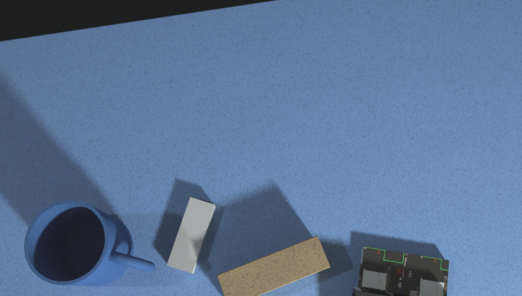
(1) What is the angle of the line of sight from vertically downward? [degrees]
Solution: 15
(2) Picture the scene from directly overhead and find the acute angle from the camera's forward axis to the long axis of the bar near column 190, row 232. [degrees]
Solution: 17
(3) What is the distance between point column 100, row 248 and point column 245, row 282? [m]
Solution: 0.16
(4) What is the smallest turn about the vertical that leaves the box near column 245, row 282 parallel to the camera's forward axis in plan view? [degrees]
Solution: 69
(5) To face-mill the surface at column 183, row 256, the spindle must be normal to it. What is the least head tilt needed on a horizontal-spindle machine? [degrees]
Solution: 90
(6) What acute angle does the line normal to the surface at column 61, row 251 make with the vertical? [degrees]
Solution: 89
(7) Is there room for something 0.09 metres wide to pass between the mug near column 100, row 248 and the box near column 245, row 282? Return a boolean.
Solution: False
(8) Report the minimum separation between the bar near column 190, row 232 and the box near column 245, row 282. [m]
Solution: 0.03
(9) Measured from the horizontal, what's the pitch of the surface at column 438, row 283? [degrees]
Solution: 0
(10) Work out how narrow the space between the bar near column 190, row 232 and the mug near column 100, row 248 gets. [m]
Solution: 0.02
